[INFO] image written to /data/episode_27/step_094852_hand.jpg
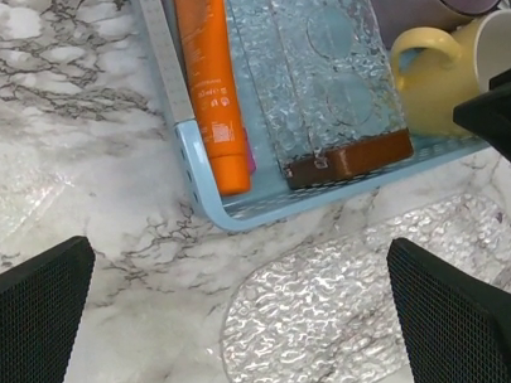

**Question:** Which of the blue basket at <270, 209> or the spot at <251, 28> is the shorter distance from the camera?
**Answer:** The blue basket at <270, 209>

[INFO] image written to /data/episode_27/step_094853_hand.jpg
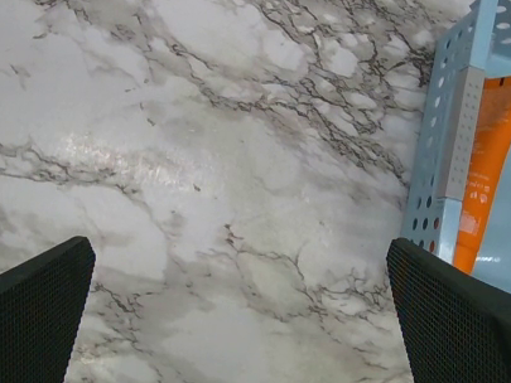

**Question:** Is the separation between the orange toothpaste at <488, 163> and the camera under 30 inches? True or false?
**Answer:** True

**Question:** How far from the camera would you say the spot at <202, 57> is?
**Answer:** About 13.5 inches

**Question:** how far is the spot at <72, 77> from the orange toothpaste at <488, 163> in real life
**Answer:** About 10.9 inches

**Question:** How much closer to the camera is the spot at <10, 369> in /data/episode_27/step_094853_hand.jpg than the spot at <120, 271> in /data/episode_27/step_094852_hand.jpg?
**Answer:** 8.7 inches

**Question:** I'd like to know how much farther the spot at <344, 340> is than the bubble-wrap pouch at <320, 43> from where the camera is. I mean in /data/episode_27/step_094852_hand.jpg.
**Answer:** About 2.6 inches

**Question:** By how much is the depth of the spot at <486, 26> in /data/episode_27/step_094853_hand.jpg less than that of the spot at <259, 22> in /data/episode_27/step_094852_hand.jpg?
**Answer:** 3.3 inches

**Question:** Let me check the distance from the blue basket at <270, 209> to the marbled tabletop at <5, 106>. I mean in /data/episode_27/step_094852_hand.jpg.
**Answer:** About 7.0 inches

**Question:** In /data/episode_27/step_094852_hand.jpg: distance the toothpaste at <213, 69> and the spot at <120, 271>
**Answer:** About 5.7 inches

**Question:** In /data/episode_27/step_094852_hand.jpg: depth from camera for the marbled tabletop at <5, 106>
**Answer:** About 12.1 inches

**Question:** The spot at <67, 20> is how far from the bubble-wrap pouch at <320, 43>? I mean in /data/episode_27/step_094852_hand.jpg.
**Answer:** About 6.6 inches

